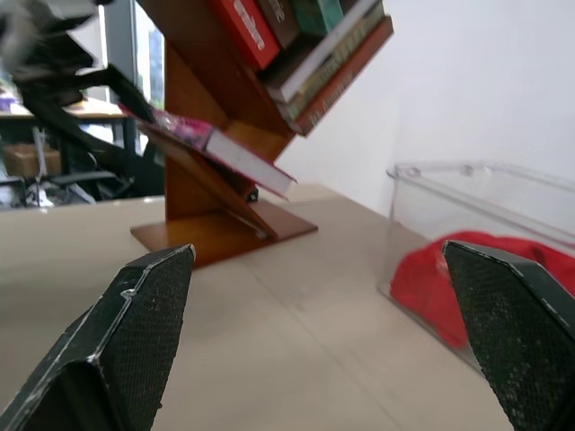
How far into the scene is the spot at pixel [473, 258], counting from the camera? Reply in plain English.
The distance between the lens and the spot at pixel [473, 258] is 8.7 cm.
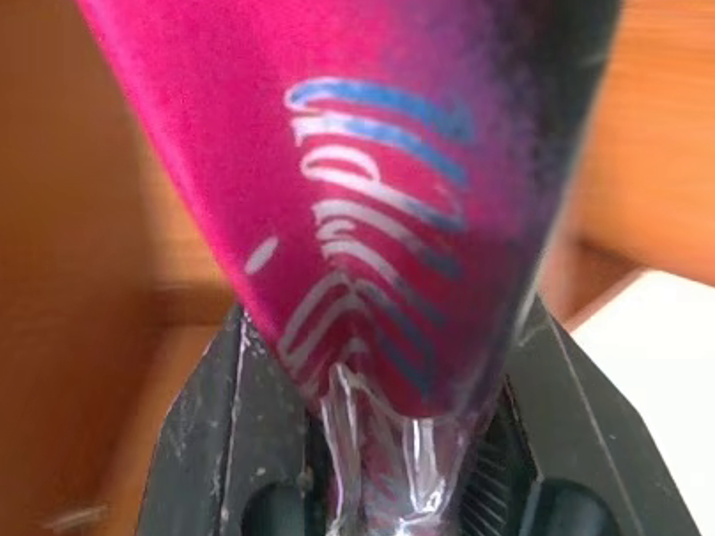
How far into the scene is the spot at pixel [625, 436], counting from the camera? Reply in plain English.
The distance between the lens and the spot at pixel [625, 436] is 6.6 cm.
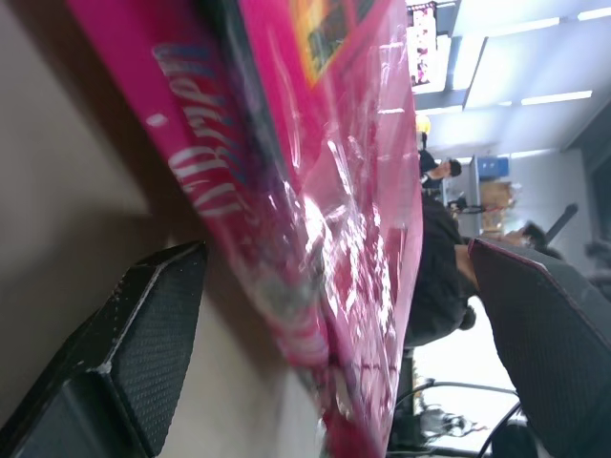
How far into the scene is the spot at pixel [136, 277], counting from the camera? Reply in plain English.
The distance between the lens and the spot at pixel [136, 277] is 7.1 cm.
